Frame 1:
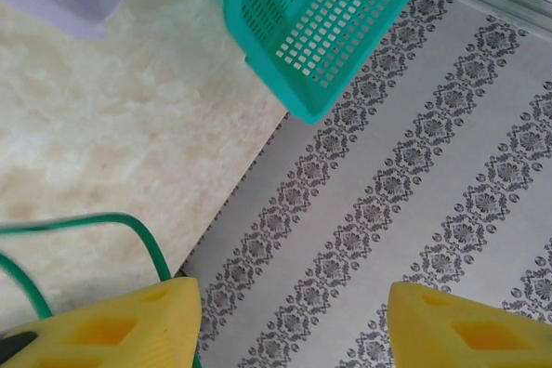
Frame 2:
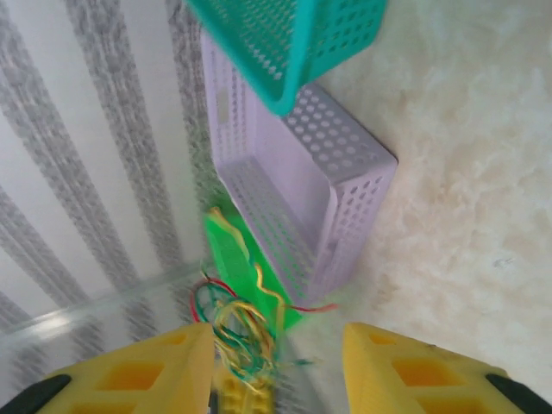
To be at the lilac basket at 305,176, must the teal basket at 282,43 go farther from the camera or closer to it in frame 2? farther
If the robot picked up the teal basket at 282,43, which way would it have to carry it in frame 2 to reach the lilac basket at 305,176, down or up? down
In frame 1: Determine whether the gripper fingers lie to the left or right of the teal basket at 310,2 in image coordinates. left
